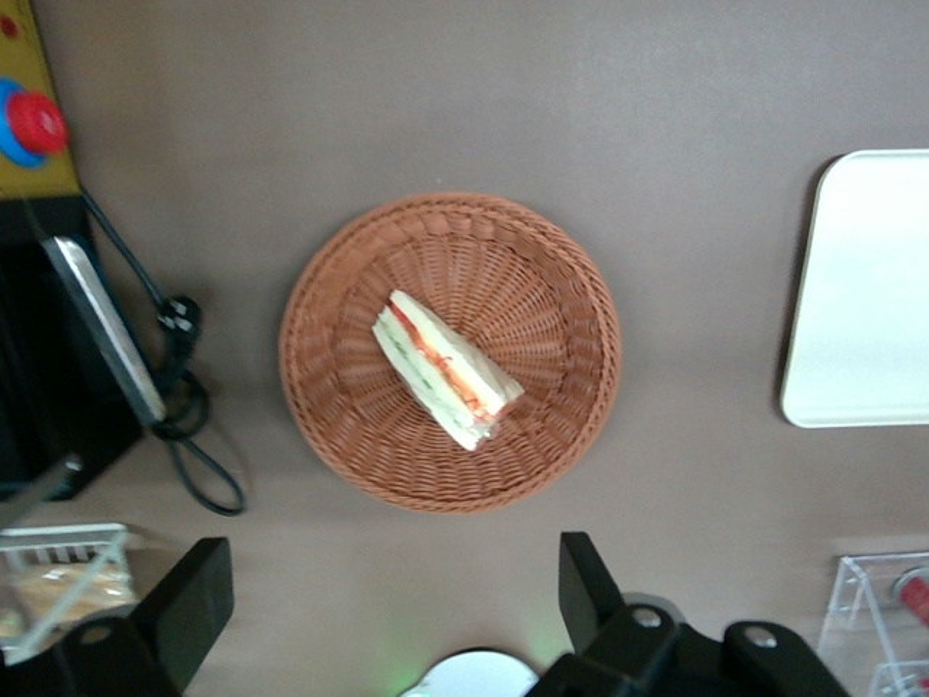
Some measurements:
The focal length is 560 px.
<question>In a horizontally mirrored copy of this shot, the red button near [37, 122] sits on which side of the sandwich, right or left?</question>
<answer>right</answer>
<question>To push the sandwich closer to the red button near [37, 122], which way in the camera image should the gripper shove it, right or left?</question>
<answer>left</answer>
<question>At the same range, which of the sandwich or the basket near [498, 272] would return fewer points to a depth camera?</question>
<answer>the sandwich</answer>
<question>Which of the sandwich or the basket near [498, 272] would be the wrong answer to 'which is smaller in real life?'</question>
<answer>the basket</answer>
